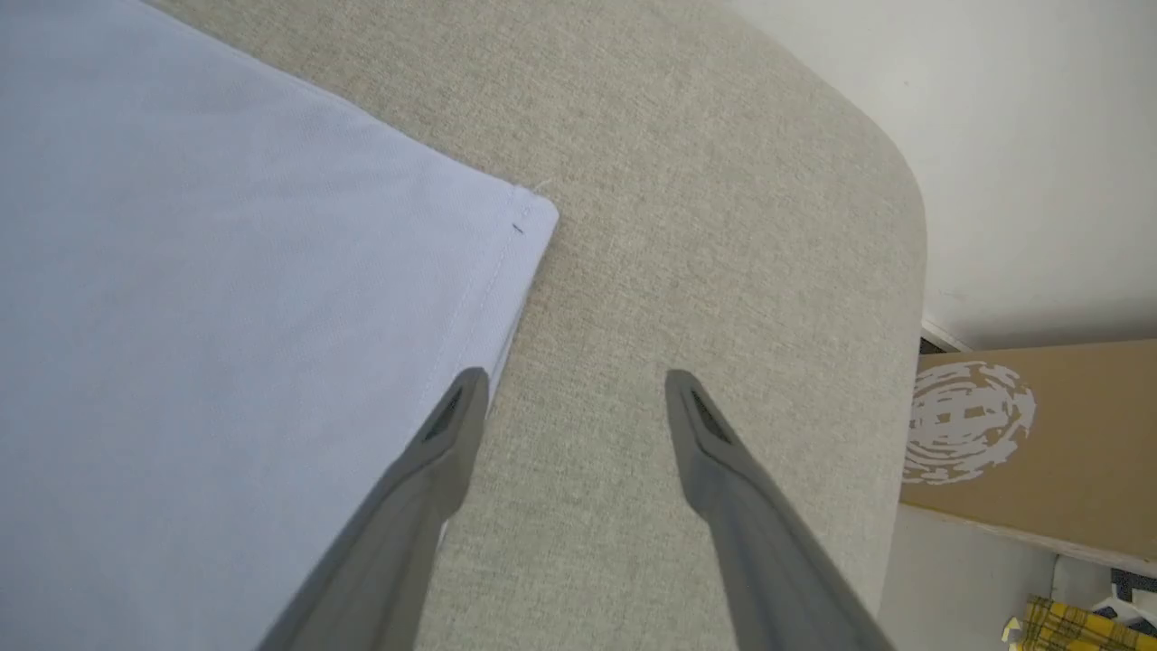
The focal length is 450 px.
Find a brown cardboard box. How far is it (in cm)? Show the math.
Pixel: (1030, 462)
Edges: (1029, 349), (1029, 540)
Span in the image = 540 − 349 = 191 px
Actual span ≈ 24.3 cm
Depth = focal length × actual span / span in the image = 450 × 24.3 / 191 = 57.3 cm
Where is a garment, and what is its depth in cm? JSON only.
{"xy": [267, 265], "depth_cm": 13.5}
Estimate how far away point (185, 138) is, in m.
0.131
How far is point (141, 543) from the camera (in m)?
0.118
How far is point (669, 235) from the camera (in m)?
0.195
